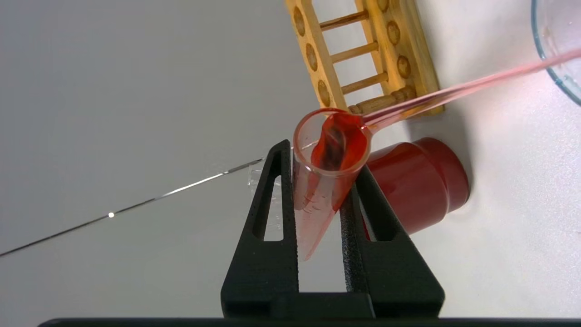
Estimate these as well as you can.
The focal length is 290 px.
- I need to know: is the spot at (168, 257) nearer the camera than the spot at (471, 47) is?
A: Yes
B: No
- B
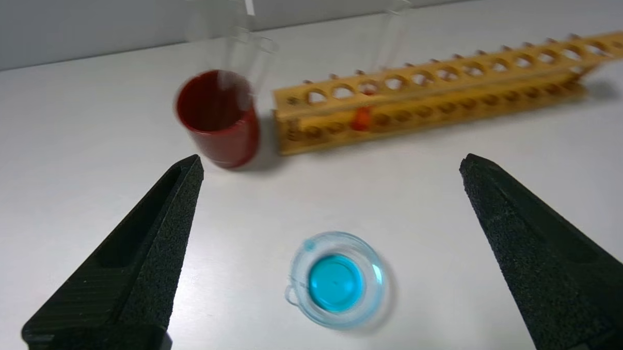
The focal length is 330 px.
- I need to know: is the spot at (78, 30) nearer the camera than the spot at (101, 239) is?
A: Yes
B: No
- B
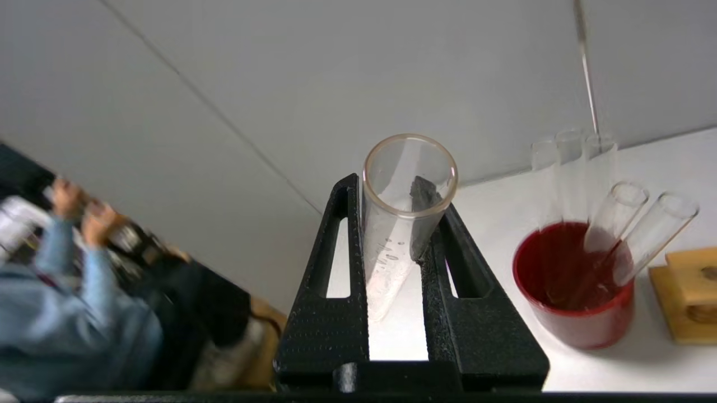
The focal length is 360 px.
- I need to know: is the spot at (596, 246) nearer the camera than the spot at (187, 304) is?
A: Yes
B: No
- A
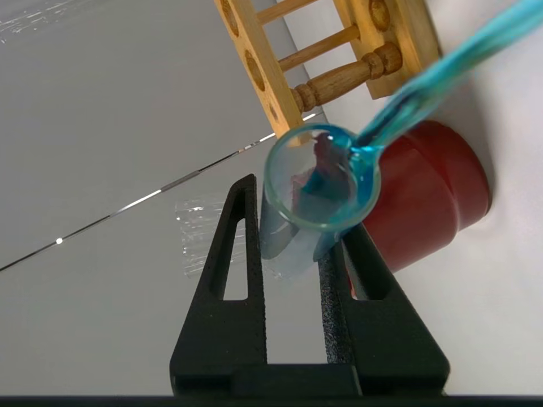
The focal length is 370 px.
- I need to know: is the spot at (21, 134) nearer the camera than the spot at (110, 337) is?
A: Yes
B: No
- A
